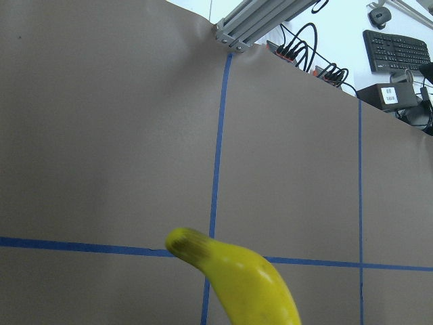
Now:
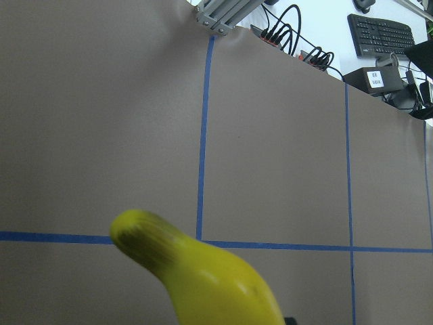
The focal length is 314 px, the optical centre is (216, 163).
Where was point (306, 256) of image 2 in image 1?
[315, 272]
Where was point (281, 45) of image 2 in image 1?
[297, 61]
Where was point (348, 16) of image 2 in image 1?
[364, 32]
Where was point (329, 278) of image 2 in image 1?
[338, 294]
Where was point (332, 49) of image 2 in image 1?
[347, 65]
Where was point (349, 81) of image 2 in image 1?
[363, 97]
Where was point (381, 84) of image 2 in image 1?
[395, 101]
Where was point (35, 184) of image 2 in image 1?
[58, 194]
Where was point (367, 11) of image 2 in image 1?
[383, 27]
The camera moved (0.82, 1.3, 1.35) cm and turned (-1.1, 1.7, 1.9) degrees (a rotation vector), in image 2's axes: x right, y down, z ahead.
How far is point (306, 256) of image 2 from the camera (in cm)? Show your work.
Same point in image 1: (315, 272)
Lens distortion: small
With the camera's turn undone = (315, 272) rotated by (1.1, -1.7, -1.9) degrees = (308, 261)
Disparity in y = 261 - 256 = 5 px, too small to triangulate
Depth by eye ≈ 60.8 cm
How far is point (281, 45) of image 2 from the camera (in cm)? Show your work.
Same point in image 1: (297, 61)
Lens distortion: small
With the camera's turn undone = (297, 61) rotated by (1.1, -1.7, -1.9) degrees = (284, 53)
Disparity in y = 53 - 45 = 8 px, too small to triangulate
Depth by eye ≈ 78.8 cm
